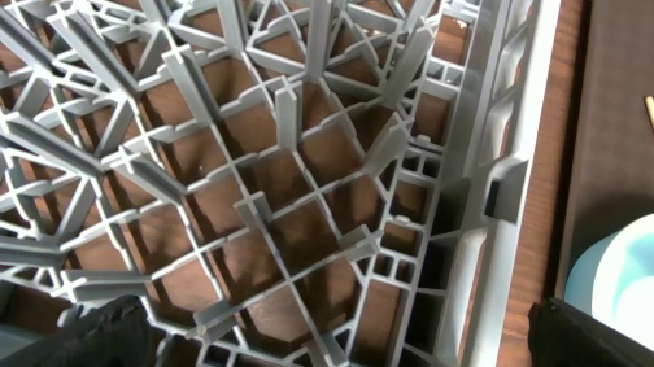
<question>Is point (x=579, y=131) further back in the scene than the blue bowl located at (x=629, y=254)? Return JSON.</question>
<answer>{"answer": true}</answer>
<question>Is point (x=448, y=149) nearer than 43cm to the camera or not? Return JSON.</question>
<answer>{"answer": true}</answer>
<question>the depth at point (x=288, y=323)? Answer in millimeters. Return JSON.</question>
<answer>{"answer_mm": 252}</answer>
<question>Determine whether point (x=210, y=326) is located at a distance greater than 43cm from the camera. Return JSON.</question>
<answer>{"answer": false}</answer>
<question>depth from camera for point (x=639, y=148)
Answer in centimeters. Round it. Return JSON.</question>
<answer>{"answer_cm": 30}</answer>
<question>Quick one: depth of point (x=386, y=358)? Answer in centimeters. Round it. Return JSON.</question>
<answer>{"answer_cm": 25}</answer>
